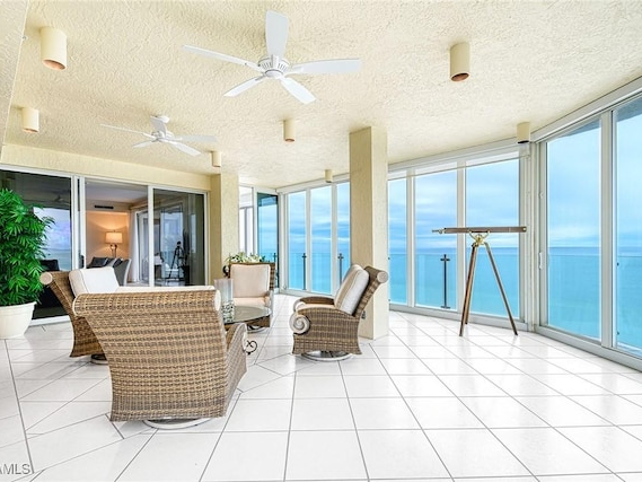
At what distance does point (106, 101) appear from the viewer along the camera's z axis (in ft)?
10.2

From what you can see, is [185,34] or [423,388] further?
[423,388]

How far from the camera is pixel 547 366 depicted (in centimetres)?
311

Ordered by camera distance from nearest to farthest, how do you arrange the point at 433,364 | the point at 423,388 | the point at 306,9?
the point at 306,9
the point at 423,388
the point at 433,364

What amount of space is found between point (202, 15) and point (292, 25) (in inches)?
22.8

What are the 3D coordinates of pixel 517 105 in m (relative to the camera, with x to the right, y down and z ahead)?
(2.13, -1.47, 3.48)

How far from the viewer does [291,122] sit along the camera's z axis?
3640mm

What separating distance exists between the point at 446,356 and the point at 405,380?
86cm

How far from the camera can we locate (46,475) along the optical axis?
1558 mm

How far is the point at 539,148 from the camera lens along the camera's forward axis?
14.3ft

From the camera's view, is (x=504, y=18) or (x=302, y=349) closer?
(x=504, y=18)

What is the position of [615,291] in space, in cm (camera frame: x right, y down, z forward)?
(300, 52, 330)

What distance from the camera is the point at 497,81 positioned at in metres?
2.92

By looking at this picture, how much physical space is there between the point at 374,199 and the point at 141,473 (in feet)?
10.9

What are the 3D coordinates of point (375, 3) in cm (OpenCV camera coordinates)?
(33, -145, 194)

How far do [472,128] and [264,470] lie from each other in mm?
4268

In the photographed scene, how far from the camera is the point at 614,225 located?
3.30 meters

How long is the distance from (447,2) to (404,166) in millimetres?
3721

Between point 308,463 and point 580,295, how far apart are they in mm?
3847

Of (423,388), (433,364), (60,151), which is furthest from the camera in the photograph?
(60,151)

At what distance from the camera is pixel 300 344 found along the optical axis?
319cm

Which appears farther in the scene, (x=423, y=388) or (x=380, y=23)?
(x=423, y=388)

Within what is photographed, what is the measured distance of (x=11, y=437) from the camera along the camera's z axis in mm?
1874
